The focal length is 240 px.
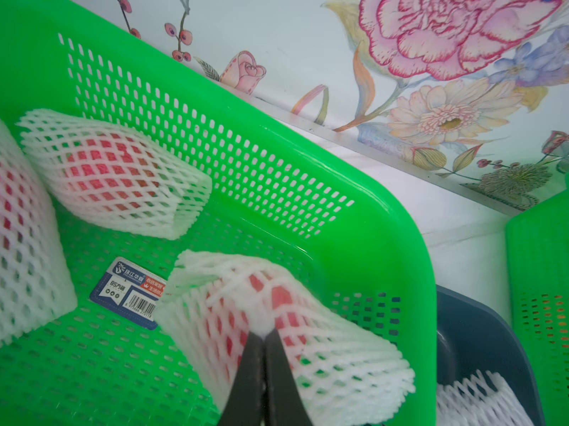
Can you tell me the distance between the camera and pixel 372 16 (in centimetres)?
23.8

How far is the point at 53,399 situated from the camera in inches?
5.68

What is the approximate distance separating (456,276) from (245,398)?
1.163 feet

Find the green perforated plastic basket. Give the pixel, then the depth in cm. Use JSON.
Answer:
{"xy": [257, 154], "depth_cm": 18.2}

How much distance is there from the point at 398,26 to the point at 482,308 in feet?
0.859

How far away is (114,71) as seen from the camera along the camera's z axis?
0.158 m

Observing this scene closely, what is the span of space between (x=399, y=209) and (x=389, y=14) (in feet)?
0.602

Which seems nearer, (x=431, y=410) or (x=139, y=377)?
(x=431, y=410)

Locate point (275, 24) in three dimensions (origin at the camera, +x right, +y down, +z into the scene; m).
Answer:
(-0.010, -0.189, 0.251)

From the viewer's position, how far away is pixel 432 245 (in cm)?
33.3

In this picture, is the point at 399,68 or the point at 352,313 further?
the point at 399,68

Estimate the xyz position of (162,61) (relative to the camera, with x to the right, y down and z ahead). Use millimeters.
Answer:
(-84, -97, 155)

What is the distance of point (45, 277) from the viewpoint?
128mm

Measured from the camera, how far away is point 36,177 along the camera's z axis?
14.7cm

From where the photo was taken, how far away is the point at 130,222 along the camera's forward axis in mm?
152

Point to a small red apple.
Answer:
(280, 299)

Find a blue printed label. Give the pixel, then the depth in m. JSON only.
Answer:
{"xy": [133, 295], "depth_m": 0.178}

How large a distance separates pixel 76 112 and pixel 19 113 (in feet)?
0.118

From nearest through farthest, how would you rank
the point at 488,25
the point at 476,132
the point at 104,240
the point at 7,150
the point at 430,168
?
1. the point at 7,150
2. the point at 104,240
3. the point at 488,25
4. the point at 476,132
5. the point at 430,168

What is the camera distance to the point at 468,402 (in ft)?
0.578
